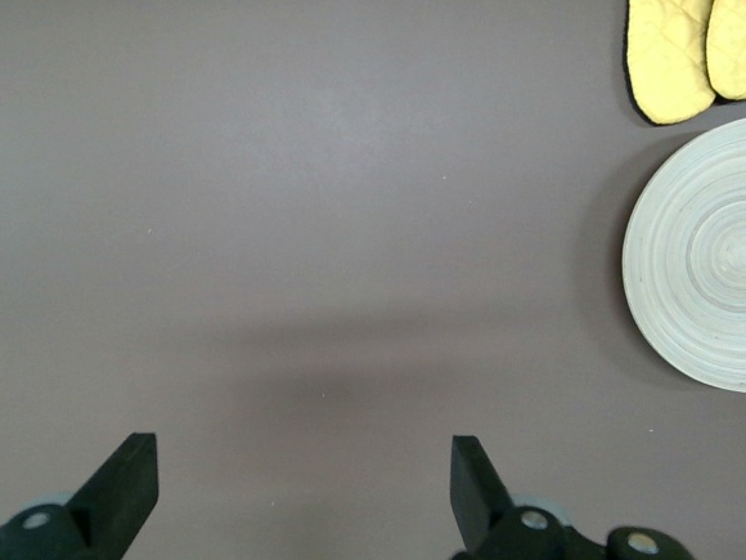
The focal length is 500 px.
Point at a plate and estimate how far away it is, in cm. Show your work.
Location: (684, 243)
Opposite edges: (684, 146), (684, 372)
Size in pixels = 372 - 146 = 226 px
Physical size ≈ 24.4 cm
Depth = focal length × physical size / size in pixels = 500 × 24.4 / 226 = 54.0 cm
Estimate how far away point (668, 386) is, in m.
0.57
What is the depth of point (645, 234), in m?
0.53
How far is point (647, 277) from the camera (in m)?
0.54
